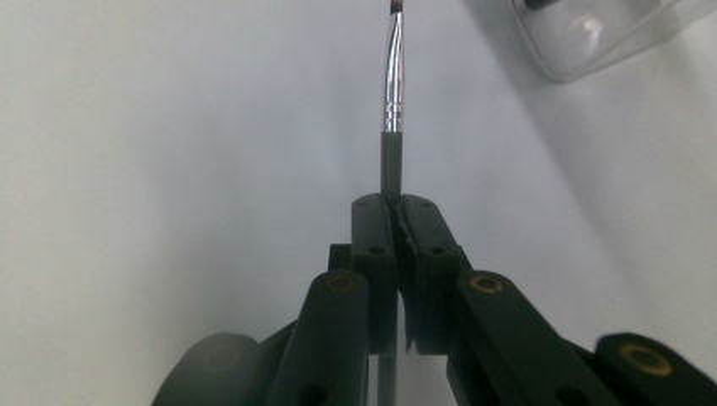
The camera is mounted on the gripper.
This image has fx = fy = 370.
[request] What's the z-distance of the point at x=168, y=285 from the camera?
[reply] 0.148m
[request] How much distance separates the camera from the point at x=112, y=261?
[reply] 0.150m
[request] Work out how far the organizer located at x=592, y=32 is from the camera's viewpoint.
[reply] 0.127m
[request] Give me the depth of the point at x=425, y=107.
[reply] 0.150m
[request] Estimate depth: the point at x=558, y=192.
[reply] 0.145m
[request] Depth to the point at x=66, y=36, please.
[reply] 0.158m
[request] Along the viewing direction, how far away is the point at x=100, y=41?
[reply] 0.157m
